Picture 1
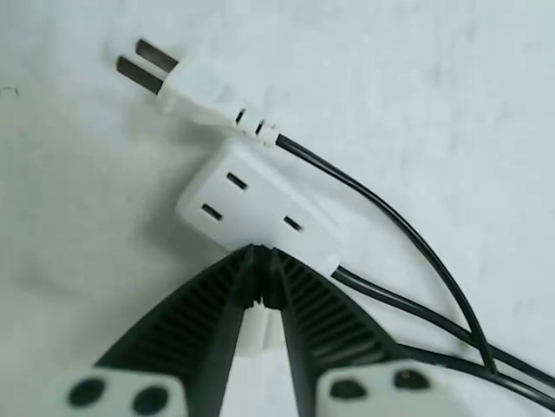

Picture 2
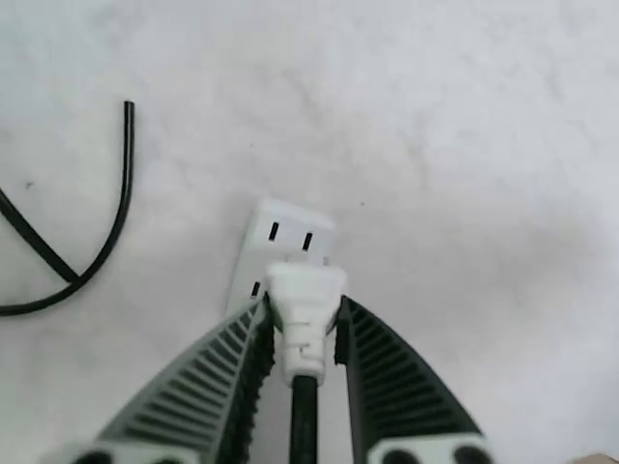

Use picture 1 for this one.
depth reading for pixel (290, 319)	0.10 metres
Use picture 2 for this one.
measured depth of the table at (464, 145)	0.17 metres
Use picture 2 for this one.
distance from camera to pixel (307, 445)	0.10 metres
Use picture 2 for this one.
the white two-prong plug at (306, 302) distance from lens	0.12 metres
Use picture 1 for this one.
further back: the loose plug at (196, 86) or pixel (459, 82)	pixel (459, 82)
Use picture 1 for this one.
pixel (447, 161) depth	0.17 metres
